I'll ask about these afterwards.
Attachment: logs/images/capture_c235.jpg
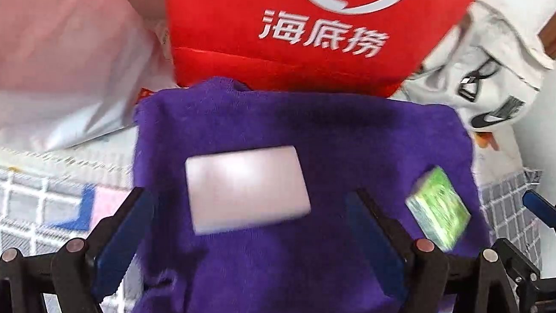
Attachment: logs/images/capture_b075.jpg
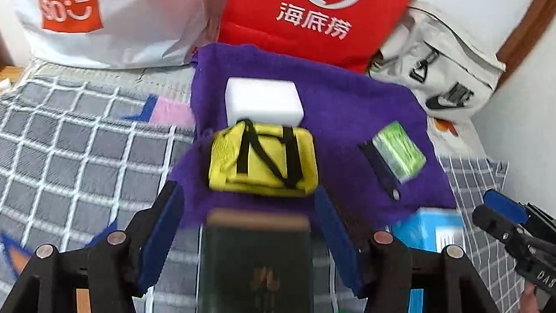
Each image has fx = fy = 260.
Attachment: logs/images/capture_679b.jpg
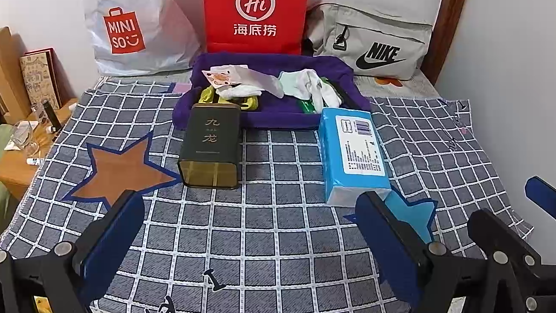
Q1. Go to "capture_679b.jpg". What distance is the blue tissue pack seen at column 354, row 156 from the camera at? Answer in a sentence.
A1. I'd say 34.6 centimeters.

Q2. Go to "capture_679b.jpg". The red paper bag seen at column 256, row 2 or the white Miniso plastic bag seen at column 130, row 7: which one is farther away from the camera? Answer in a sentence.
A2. The red paper bag is further.

